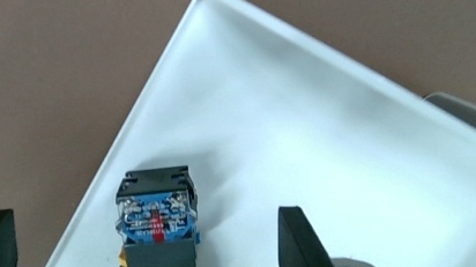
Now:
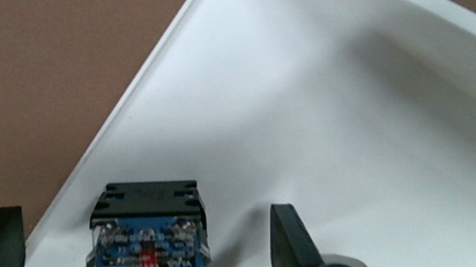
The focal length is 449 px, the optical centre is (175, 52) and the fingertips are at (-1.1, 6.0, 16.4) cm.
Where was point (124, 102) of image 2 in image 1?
[132, 114]
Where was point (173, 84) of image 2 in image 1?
[166, 100]
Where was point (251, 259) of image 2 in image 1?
[230, 218]
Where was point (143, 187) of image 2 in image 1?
[150, 173]
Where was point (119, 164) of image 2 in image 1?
[133, 157]
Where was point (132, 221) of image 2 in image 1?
[143, 197]
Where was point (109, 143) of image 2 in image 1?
[126, 142]
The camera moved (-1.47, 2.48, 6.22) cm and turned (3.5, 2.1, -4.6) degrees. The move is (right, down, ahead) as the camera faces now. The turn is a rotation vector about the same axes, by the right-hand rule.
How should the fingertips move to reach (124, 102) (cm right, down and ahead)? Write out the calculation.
In image 1: (132, 114)
Lens distortion: small
With the camera's turn undone = (132, 114) rotated by (-3.5, -2.1, 4.6) degrees = (109, 138)
Disparity in y = 138 - 102 = 36 px
Pixels from centre = 138 - 52 = 86 px
Depth = (focal length * move down - pixels from centre * move ahead) / disparity = (449 * 2.48 - 86 * 6.22) / 36 = (1113.52 - 534.92) / 36 = 578.6 / 36 = 16.1 cm
Right of the camera = (x - centre x) * depth / focal length = (124 - 175) * 16.1 / 449 = -1.8 cm
Down from the camera = (y - centre y) * depth / focal length = (102 - 52) * 16.1 / 449 = 1.8 cm
From the fingertips = (right, down, depth) - fingertips = (-1.8, 1.8, 16.1) - (-1.1, 6.0, 16.4) = (-0.7, -4.2, -0.3) cm
Is that point where the fingertips would close? no
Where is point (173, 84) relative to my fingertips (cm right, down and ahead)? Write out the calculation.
In image 1: (166, 100)
Lens distortion: small
With the camera's turn undone = (166, 100) rotated by (-3.5, -2.1, 4.6) degrees = (144, 126)
Disparity in y = 126 - 84 = 42 px
Pixels from centre = 126 - 52 = 74 px
Depth = (focal length * move down - pixels from centre * move ahead) / disparity = (449 * 2.48 - 74 * 6.22) / 42 = (1113.52 - 460.28) / 42 = 653.24 / 42 = 15.6 cm
Right of the camera = (x - centre x) * depth / focal length = (173 - 175) * 15.6 / 449 = -0.1 cm
Down from the camera = (y - centre y) * depth / focal length = (84 - 52) * 15.6 / 449 = 1.1 cm
From the fingertips = (right, down, depth) - fingertips = (-0.1, 1.1, 15.6) - (-1.1, 6.0, 16.4) = (1.0, -4.9, -0.8) cm
Is that point where the fingertips would close? no
